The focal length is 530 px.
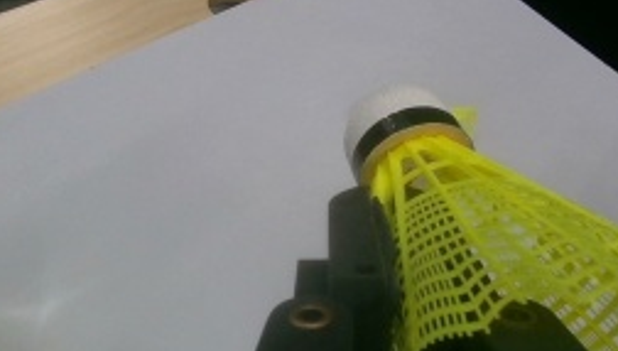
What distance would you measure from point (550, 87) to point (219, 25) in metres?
0.304

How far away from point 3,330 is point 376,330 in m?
0.279

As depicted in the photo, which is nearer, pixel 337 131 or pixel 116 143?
pixel 116 143

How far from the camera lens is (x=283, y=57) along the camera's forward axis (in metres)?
0.442

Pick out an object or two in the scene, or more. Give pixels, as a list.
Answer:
- skirt [535,261]

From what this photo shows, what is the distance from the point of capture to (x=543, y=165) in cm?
43.3

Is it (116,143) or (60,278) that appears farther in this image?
(116,143)

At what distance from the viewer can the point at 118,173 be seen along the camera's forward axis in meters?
0.354

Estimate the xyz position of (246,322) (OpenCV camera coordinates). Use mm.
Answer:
(-37, 88, 314)

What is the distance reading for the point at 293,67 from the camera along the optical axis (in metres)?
0.438

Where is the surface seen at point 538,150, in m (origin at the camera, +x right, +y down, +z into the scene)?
(0.194, -0.021, 0.441)

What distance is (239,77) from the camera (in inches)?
16.54

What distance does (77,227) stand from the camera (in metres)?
0.328

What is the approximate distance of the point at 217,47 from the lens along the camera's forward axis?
17.02 inches

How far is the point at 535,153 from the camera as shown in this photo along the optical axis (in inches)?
17.26

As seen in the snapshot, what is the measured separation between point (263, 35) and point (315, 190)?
0.153 meters

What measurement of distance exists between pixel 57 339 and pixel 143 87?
187 mm
